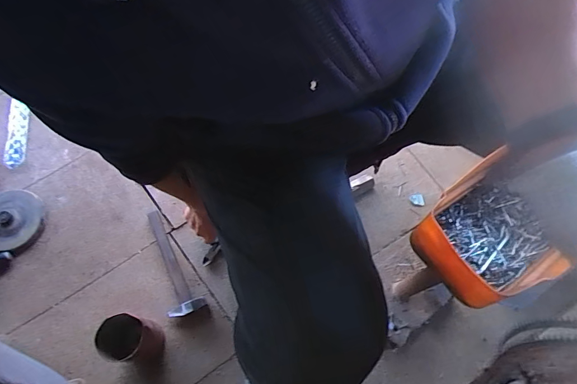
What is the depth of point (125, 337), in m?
0.683
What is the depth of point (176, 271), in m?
0.828
